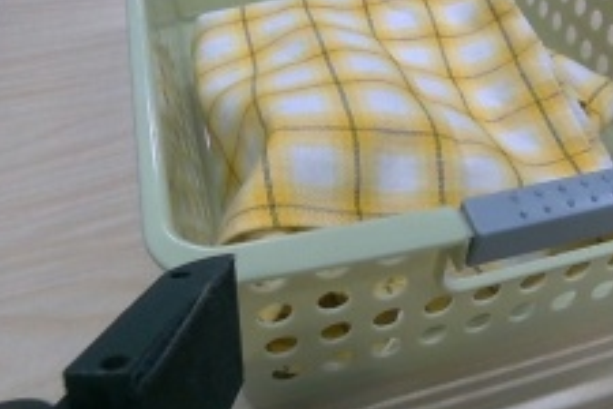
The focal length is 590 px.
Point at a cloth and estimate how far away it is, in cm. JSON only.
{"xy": [393, 104], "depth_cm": 20.7}
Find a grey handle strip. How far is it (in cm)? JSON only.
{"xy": [535, 216], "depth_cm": 12.9}
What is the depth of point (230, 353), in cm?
9.3
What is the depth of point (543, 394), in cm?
19.2
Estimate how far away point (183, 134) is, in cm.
20.3
